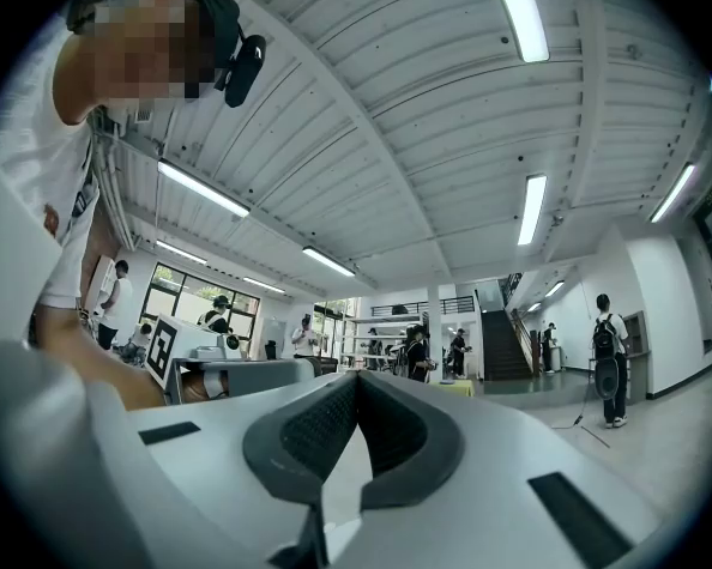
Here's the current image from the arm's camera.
Query: Which of point (356, 170) and point (494, 231) is at the front, depth-wise?
Result: point (356, 170)
Query: Report the point-to-point distance between point (475, 193) and point (466, 300). (Unit: meters) No need to be exact.
Result: 7.0
Query: Less than 5 m between the lens and point (524, 250)?
Result: Yes
Query: Which one's nearer, point (464, 179) or point (466, 300)?
Result: point (464, 179)
Query: Camera-to-point (475, 193) range? (Unit: meters) No need to be exact.
Result: 1.9
Query: If I'm looking through this camera, how far away is point (381, 167)? (Unit: meters) No need to be exact.
Result: 1.8
